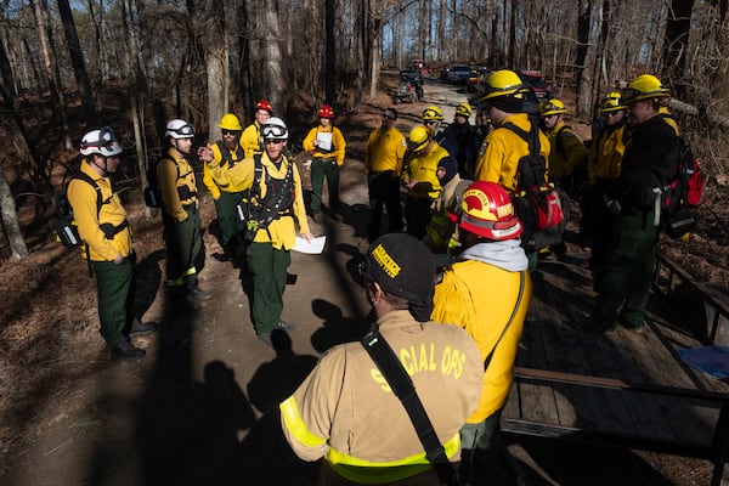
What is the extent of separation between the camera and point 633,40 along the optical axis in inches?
1008

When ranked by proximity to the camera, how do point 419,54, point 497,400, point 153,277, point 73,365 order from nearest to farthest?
1. point 497,400
2. point 73,365
3. point 153,277
4. point 419,54

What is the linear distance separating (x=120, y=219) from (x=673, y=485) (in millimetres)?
5298

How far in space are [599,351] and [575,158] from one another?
2894 millimetres

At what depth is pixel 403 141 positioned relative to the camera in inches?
289

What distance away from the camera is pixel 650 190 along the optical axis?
159 inches

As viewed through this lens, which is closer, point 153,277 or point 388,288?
point 388,288

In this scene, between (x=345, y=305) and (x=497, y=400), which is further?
(x=345, y=305)

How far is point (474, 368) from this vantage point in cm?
182

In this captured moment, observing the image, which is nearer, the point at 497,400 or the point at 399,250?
the point at 399,250

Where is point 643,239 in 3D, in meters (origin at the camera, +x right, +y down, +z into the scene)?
(2.50, -0.03, 4.25)

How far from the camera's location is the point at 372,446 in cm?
168

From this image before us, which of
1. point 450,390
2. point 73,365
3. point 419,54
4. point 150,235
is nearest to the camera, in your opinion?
point 450,390

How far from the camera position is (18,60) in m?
42.4

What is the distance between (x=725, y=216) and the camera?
8977 mm

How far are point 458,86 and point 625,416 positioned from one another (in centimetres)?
3815

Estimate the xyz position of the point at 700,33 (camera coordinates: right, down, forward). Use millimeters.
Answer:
(6960, -4342, 9836)

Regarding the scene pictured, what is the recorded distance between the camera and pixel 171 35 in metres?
11.7

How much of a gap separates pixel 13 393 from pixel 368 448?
4.30 meters

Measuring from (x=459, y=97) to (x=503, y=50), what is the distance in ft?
75.7

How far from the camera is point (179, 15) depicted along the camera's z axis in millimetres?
10117

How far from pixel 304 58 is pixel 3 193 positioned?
3307 cm

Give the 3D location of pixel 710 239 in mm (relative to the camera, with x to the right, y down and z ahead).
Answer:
(5859, -51, 8047)
